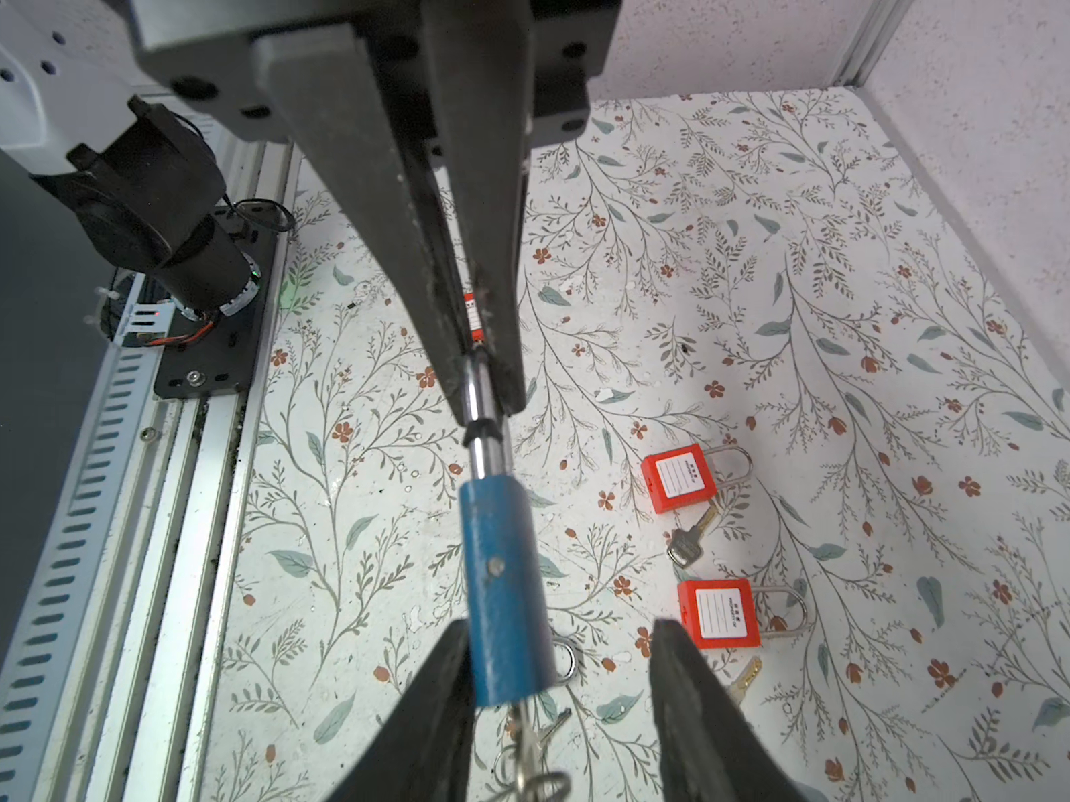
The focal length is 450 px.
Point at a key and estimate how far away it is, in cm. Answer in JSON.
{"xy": [684, 543], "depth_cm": 33.4}
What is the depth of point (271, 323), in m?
0.403
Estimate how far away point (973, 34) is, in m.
0.498
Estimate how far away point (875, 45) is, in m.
0.609
